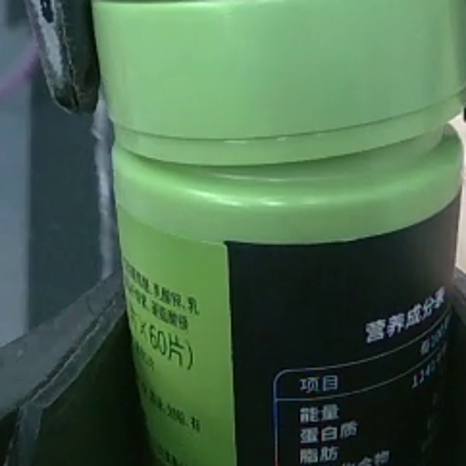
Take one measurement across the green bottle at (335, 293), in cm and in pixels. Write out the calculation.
Actual size ≈ 4.3 cm
Endpoints: (128, 293), (447, 293)
Size in pixels = 447 - 128 = 319 px
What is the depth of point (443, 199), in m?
0.10
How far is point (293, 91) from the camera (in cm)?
8.1
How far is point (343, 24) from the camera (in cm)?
8.0
